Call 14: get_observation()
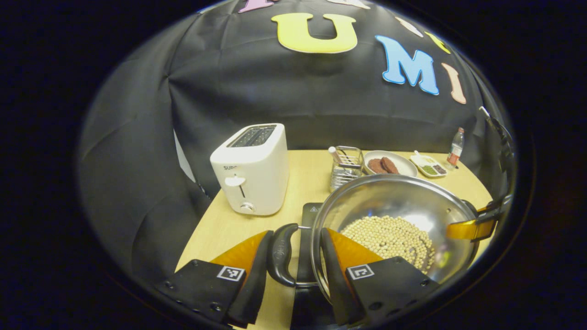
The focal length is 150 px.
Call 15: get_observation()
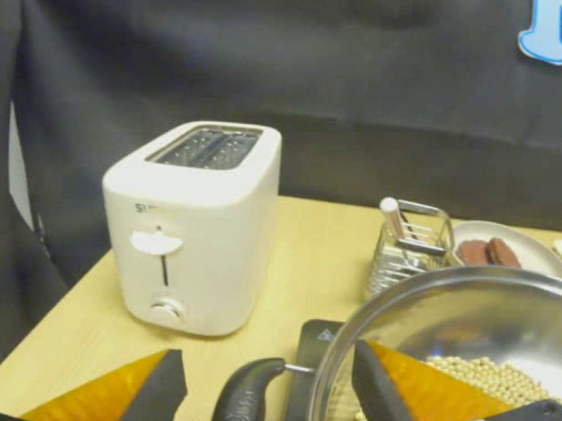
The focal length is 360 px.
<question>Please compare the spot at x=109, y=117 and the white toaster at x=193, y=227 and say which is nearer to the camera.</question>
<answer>the white toaster at x=193, y=227</answer>
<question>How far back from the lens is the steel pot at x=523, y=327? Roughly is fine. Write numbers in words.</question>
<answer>twenty-five centimetres</answer>
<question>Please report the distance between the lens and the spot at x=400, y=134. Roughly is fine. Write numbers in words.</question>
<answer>fifty-nine centimetres</answer>
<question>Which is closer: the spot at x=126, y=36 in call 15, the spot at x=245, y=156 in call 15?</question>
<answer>the spot at x=245, y=156 in call 15</answer>
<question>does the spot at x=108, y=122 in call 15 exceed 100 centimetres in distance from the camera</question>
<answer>no</answer>
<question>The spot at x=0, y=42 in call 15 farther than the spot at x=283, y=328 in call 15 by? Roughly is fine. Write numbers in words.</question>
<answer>seven centimetres</answer>
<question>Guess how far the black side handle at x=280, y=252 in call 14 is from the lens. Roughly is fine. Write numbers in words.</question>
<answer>eleven centimetres</answer>
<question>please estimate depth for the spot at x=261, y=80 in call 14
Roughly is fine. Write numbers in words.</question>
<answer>forty-seven centimetres</answer>
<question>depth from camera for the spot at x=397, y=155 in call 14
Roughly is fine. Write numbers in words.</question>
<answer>fifty-two centimetres</answer>
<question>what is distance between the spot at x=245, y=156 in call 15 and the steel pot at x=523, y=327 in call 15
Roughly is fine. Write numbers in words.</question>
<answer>thirty-three centimetres</answer>
